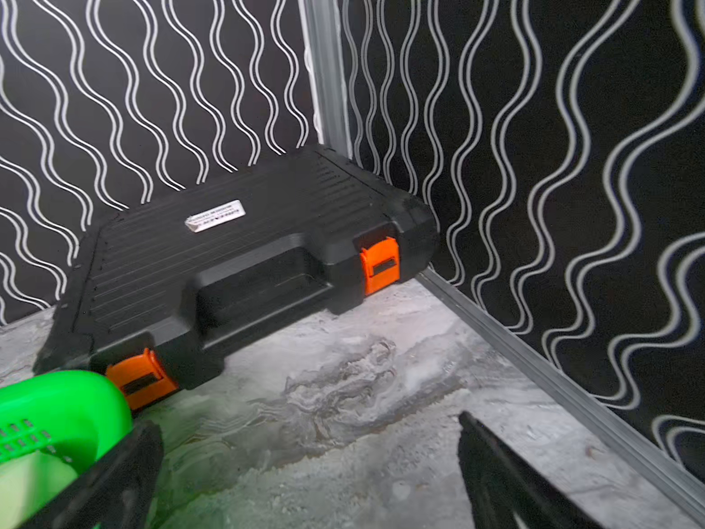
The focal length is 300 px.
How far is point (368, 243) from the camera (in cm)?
28.4
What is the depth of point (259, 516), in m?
0.200
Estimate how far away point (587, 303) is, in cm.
22.0
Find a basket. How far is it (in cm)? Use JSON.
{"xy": [32, 399], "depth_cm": 18.7}
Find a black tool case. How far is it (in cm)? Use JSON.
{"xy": [242, 254], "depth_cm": 29.8}
